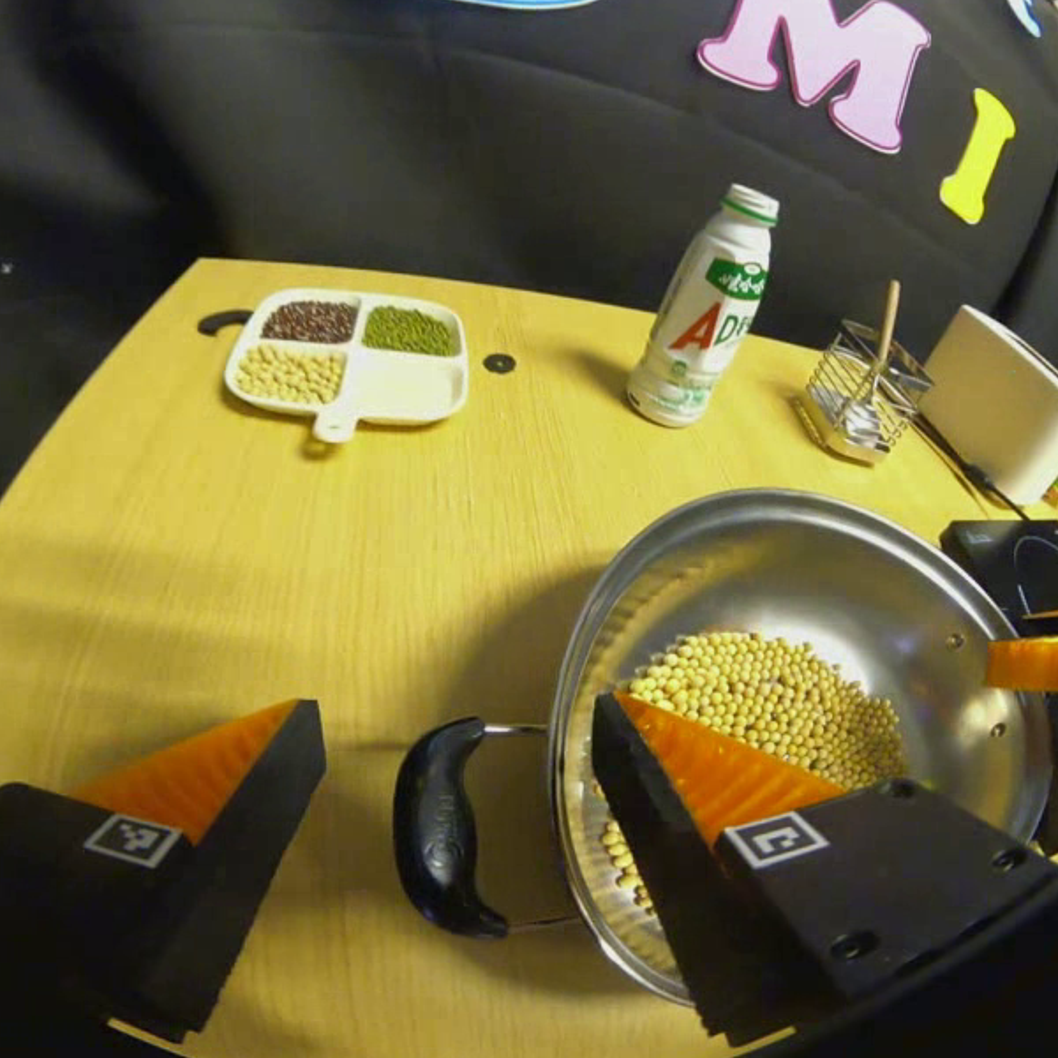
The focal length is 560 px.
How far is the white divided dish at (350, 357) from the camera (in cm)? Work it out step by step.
Actual size ~ 15.8 cm
Edge pixels: (231, 358), (468, 379)
Apparent size = sqrt((468 - 231)**2 + (379 - 358)**2) = 238 px
Depth = focal length * actual size / apparent size = 560 * 15.8 / 238 = 37.2 cm
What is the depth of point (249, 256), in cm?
52.6
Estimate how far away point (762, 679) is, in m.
0.232
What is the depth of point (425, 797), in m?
0.117
